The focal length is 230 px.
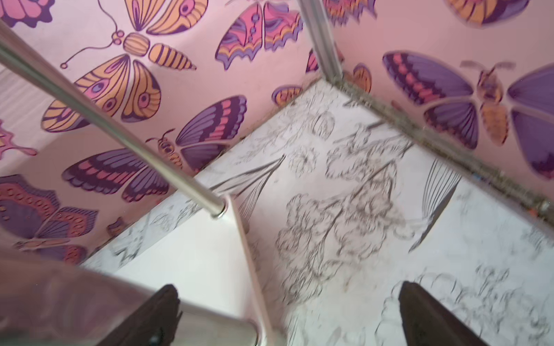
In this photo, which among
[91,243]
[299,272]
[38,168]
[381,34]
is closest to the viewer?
[299,272]

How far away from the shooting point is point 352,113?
15.97 inches

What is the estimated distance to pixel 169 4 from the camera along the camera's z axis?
38.2 centimetres

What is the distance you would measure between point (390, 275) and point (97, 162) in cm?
54.8

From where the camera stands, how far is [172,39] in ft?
1.347

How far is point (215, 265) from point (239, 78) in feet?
1.132

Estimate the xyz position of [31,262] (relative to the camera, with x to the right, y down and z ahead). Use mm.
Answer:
(-104, 36, 107)

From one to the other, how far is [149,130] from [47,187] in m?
0.219

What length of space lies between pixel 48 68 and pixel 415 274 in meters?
0.367

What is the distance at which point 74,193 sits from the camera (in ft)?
1.654

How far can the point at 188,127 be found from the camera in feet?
1.657

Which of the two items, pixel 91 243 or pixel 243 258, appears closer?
pixel 243 258

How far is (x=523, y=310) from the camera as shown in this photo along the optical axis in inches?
7.56

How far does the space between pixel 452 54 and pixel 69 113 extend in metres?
0.582

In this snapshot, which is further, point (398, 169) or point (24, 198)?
point (24, 198)

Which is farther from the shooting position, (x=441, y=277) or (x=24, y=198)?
(x=24, y=198)

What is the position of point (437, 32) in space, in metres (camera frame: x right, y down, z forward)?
(0.182, -0.149, 0.249)

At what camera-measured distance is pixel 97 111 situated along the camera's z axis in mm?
209

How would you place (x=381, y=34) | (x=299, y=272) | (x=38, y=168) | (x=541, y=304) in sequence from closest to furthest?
(x=541, y=304) → (x=299, y=272) → (x=381, y=34) → (x=38, y=168)

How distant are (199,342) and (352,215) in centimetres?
21.6

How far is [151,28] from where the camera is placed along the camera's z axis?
39.3 centimetres

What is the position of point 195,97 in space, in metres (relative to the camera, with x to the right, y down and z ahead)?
(-0.163, -0.142, 0.476)

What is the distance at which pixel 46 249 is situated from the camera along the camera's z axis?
550 mm
